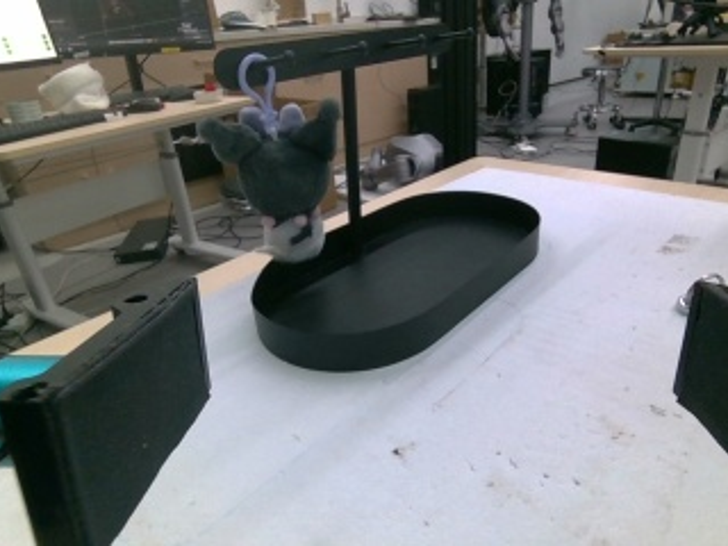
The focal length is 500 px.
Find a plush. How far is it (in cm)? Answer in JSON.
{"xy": [278, 146], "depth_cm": 33.6}
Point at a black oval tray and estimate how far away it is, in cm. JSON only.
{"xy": [360, 305], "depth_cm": 39.2}
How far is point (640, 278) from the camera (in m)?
0.40
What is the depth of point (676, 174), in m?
1.92
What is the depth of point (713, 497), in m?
0.22
